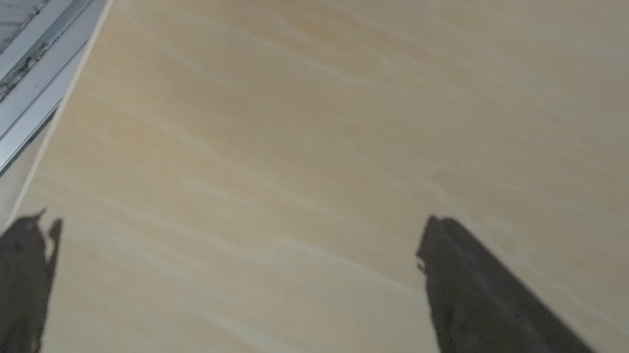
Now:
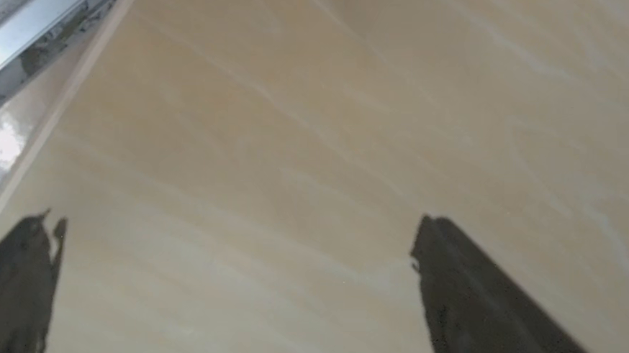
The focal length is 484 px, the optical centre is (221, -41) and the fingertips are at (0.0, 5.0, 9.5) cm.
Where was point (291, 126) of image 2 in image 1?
[183, 146]
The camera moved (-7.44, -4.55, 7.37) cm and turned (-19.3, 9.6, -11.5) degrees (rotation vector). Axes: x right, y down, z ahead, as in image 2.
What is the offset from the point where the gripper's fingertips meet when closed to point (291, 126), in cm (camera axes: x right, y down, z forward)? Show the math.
In image 1: (183, 146)
Lens distortion: small
With the camera's turn undone = (183, 146) rotated by (19.3, -9.6, 11.5) degrees = (85, -41)
Shift in x = 85 - 291 = -206 px
Pixels from centre = 85 - 221 = -136 px
Depth = (focal length * move right - pixels from centre * move ahead) / shift = (484 * (-7.44) - (-136) * 7.37) / (-206) = (-3600.96 - (-1002.32)) / (-206) = -2598.64 / (-206) = 12.6 cm
Right of the camera: about 1.8 cm
Down from the camera: about 4.1 cm
Offset = (right, down, depth) - fingertips = (1.8, 4.1, 12.6) - (0.0, 5.0, 9.5) = (1.8, -0.9, 3.1) cm
If I closed now, would that point be between the fingertips? no
